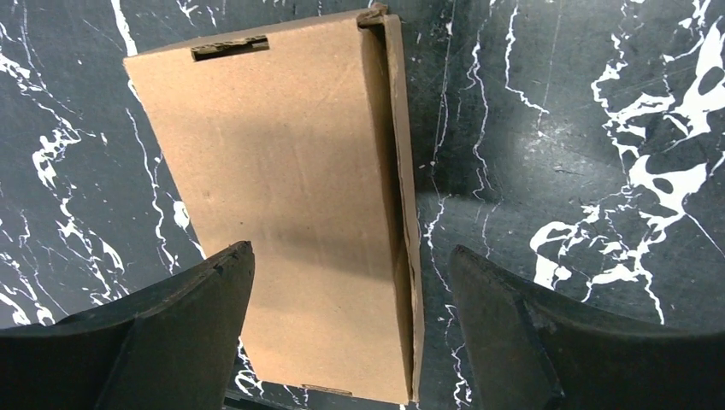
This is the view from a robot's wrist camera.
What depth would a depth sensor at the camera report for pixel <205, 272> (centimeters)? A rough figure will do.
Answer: 11 centimeters.
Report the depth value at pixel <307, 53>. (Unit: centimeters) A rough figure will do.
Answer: 12 centimeters.
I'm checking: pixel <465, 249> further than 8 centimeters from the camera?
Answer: Yes.
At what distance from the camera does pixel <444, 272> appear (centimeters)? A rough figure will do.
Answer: 21 centimeters.
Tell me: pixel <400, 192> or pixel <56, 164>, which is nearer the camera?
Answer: Pixel <400, 192>.
